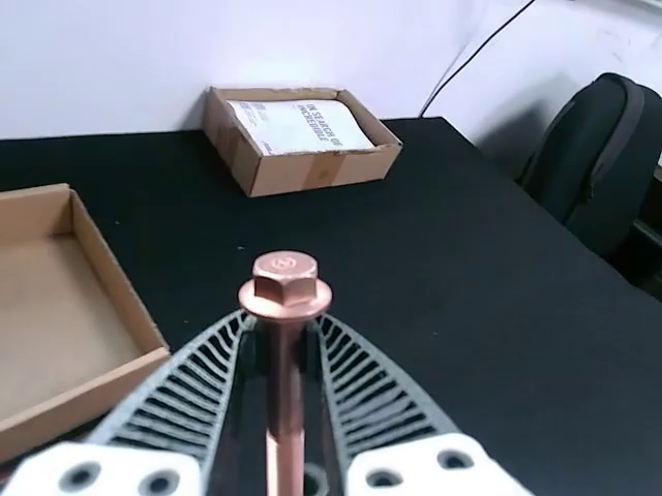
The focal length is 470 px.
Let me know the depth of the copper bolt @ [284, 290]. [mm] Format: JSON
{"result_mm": 113}

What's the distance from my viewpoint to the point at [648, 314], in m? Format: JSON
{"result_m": 0.59}

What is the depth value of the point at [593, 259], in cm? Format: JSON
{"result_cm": 63}

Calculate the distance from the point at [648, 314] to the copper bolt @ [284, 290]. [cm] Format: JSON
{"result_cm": 63}

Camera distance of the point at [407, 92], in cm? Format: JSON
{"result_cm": 67}

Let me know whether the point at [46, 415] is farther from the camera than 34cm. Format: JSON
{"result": false}

